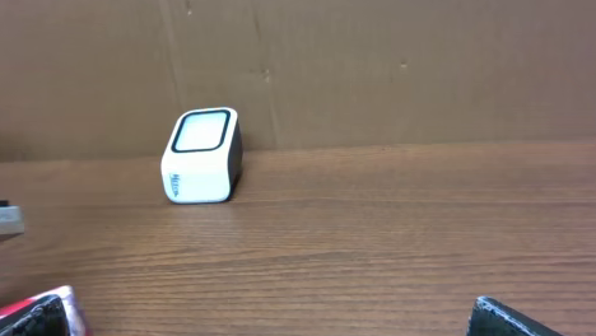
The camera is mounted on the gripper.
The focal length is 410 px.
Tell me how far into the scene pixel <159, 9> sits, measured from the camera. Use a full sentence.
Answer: The camera is separated from pixel <159, 9> by 59.2 cm.
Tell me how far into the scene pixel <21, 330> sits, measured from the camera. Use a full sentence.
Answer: The camera is separated from pixel <21, 330> by 7.4 cm.
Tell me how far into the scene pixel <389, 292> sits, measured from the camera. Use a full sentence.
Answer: The camera is separated from pixel <389, 292> by 35.5 cm.
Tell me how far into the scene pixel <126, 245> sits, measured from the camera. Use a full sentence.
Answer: The camera is separated from pixel <126, 245> by 45.9 cm.
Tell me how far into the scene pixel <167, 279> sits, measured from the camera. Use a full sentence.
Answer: The camera is separated from pixel <167, 279> by 39.8 cm.
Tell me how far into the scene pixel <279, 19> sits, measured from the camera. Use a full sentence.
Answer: The camera is separated from pixel <279, 19> by 57.2 cm.
